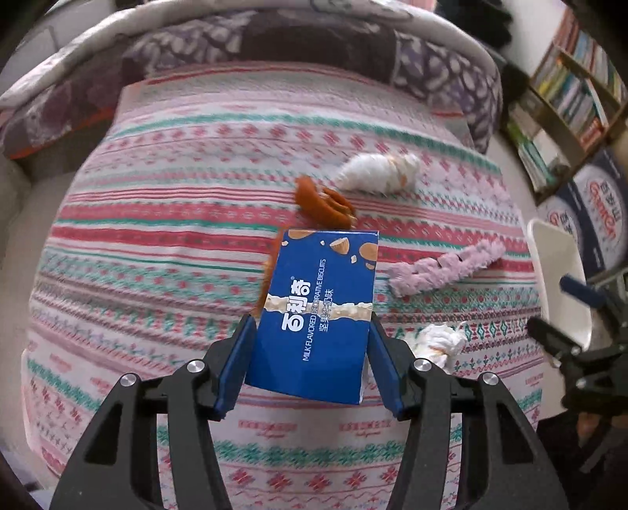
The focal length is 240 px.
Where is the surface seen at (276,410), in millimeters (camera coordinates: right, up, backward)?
(-23, -103, -142)

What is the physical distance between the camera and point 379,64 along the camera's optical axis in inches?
11.69

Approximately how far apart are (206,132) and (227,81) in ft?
0.45

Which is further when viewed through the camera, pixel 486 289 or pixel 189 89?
pixel 189 89

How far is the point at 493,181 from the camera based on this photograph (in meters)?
0.25

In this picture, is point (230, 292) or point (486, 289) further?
point (486, 289)

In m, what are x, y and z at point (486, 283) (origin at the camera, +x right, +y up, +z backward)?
(0.177, -0.023, -0.193)

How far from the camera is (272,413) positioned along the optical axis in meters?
0.14

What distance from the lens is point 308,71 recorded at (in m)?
0.29

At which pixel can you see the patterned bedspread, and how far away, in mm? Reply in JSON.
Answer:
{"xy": [156, 243], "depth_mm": 176}

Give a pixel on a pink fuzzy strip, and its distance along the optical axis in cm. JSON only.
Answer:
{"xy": [443, 270], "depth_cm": 18.0}

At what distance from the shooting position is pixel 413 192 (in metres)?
0.22

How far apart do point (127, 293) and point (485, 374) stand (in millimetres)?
233

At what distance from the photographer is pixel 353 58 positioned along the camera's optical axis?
0.29m

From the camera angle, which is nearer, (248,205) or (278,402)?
(278,402)

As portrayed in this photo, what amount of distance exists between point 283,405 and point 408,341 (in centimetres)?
10.3

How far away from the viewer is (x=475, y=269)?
18.4 centimetres

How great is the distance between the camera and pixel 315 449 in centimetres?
13.2

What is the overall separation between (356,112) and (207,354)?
0.30m

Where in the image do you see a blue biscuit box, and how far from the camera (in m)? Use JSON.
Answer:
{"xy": [322, 309], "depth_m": 0.113}
